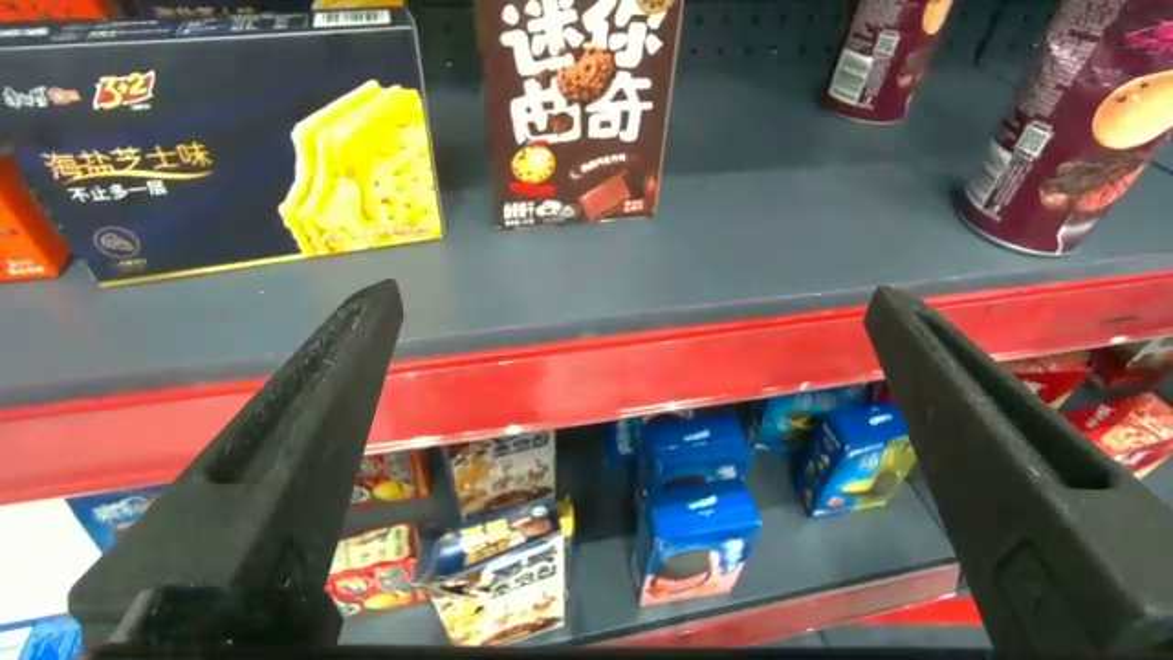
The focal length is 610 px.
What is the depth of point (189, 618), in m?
0.064
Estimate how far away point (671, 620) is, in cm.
60.5
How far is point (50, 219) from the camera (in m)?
0.259
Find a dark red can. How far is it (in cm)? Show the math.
Pixel: (893, 33)
Opposite edges: (847, 40), (926, 68)
Size in pixels = sqrt((926 - 847)^2 + (68 - 40)^2) = 84 px
True size ≈ 6.1 cm
Depth = focal length * true size / size in pixels = 610 * 6.1 / 84 = 44.3 cm
